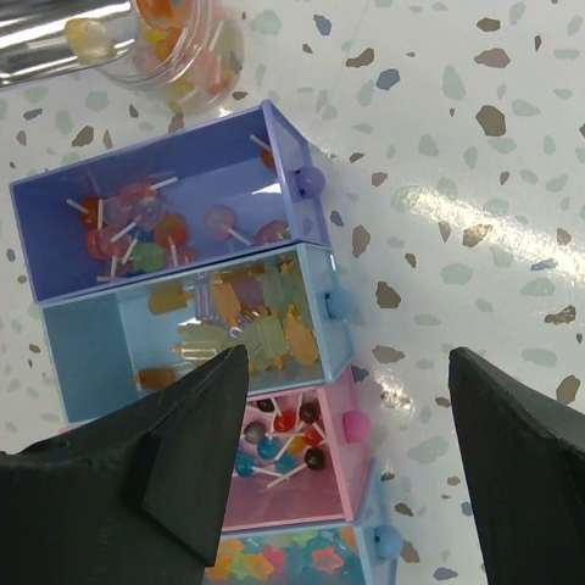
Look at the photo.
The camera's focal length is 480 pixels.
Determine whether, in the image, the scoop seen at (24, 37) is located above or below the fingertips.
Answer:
In the image, the scoop seen at (24, 37) is above the fingertips.
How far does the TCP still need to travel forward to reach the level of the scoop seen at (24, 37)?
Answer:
Roughly 0.174 metres.
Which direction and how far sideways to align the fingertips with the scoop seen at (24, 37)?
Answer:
I'd say 0.164 metres to the left.
